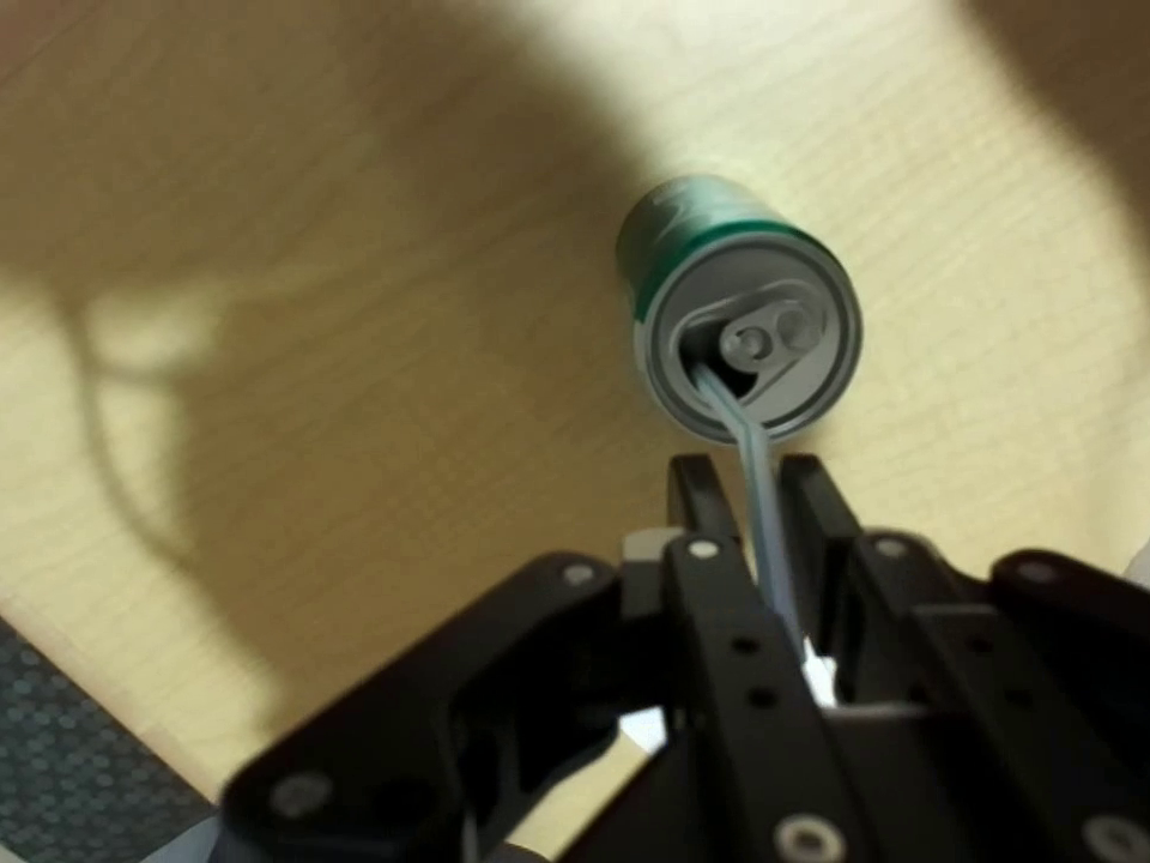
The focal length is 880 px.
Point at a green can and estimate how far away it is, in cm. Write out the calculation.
Pixel: (740, 300)
Edge pixels: (632, 328), (852, 286)
Apparent size = sqrt((852 - 632)^2 + (328 - 286)^2) = 224 px
Physical size ≈ 5.3 cm
Depth = focal length * physical size / apparent size = 880 * 5.3 / 224 = 20.8 cm
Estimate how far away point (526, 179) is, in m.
0.298
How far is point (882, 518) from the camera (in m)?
0.349
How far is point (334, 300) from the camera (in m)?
0.312
